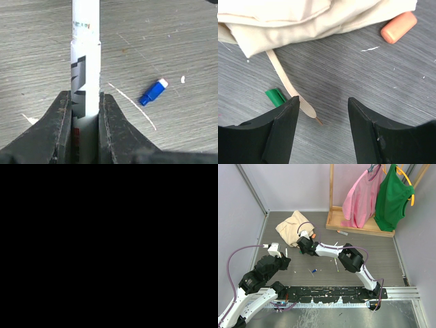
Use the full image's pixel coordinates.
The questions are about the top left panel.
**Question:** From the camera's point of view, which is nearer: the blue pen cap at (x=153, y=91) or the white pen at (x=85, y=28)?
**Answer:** Checking the blue pen cap at (x=153, y=91) against the white pen at (x=85, y=28), the one with less depth is the white pen.

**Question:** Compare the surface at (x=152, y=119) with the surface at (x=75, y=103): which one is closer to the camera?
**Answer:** Between the surface at (x=152, y=119) and the surface at (x=75, y=103), the one more in the foreground is the surface at (x=75, y=103).

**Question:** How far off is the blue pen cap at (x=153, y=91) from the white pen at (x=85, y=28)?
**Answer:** The estimated distance from the blue pen cap at (x=153, y=91) to the white pen at (x=85, y=28) is 11.5 inches.

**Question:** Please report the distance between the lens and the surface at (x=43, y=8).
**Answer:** In this image, the depth of the surface at (x=43, y=8) is roughly 14.5 inches.

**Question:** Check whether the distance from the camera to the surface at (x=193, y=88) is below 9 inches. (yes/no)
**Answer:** No

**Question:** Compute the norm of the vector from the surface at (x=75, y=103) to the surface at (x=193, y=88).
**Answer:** The real-world distance between the surface at (x=75, y=103) and the surface at (x=193, y=88) is approximately 12.8 inches.

